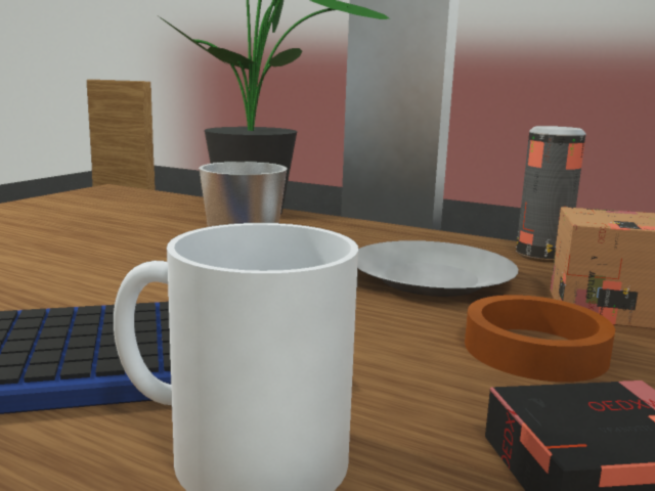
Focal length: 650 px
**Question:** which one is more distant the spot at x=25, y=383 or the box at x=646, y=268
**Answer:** the box at x=646, y=268

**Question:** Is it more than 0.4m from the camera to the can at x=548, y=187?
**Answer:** yes

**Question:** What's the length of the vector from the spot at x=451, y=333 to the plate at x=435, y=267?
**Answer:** 0.156m

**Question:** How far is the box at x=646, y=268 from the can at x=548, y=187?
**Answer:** 0.176m

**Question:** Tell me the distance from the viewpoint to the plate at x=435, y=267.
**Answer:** 0.631m

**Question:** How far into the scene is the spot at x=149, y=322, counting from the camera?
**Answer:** 0.436m

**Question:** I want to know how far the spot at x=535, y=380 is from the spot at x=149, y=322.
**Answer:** 0.254m

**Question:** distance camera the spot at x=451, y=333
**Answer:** 0.481m

